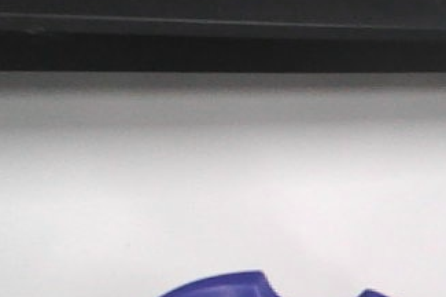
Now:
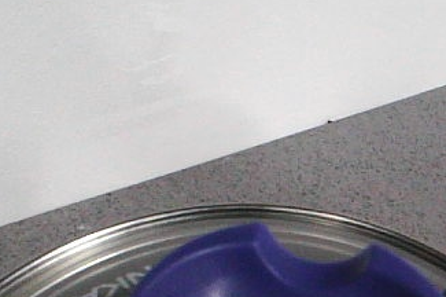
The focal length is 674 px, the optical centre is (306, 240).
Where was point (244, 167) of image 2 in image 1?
out of view
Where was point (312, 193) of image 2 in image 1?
out of view
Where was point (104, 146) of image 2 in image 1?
out of view
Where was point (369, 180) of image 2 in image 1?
out of view
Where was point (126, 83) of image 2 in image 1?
out of view
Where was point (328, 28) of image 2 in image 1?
out of view
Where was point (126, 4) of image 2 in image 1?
out of view
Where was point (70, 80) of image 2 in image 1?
out of view
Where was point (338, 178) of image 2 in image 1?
out of view
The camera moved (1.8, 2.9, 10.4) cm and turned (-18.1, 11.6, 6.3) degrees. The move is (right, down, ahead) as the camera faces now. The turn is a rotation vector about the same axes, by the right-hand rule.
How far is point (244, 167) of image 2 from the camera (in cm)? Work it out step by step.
In image 1: out of view, so can't triangulate
Estimated depth ≈ 45.2 cm
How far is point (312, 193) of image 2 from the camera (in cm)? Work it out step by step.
In image 1: out of view, so can't triangulate
Estimated depth ≈ 44.2 cm
